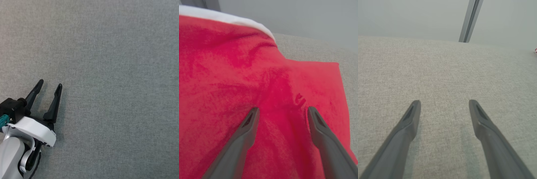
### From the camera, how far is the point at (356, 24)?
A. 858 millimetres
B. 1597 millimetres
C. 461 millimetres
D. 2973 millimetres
C

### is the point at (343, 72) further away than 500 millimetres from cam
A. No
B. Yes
A

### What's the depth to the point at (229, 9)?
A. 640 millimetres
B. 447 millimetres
B

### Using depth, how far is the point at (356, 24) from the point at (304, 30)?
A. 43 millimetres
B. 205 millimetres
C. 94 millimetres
B

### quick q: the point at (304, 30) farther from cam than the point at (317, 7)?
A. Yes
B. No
A

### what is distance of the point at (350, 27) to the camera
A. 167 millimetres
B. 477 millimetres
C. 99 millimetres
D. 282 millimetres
B

